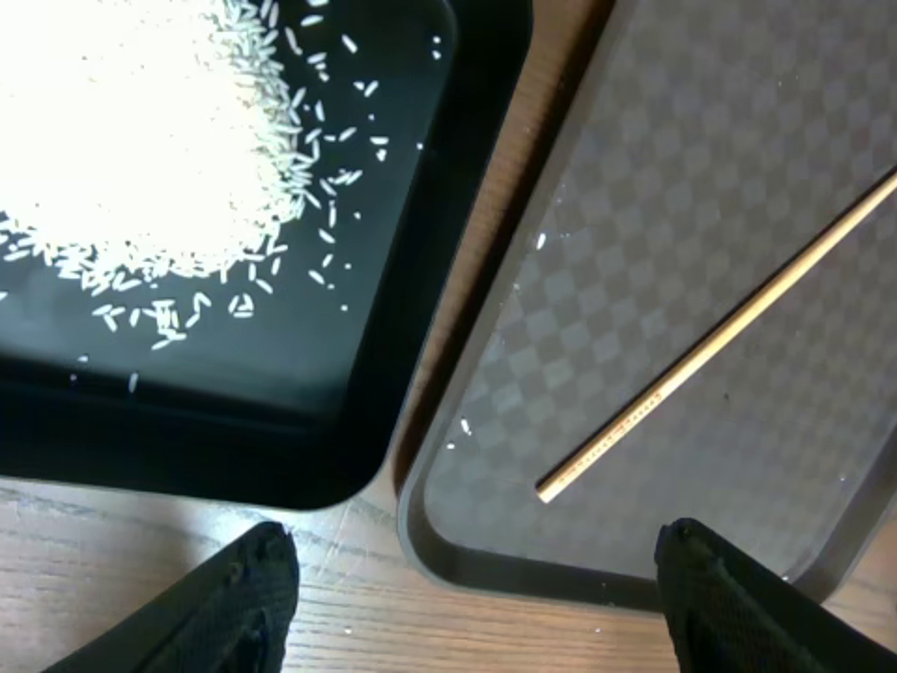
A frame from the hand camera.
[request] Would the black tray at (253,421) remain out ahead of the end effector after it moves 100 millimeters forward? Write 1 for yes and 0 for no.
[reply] 1
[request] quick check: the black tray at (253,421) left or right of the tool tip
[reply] Left
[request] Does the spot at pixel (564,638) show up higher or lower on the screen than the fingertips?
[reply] Lower
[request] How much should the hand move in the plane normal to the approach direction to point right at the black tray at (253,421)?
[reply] Left 82 millimeters; down 58 millimeters
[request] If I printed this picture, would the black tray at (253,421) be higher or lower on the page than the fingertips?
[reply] Higher
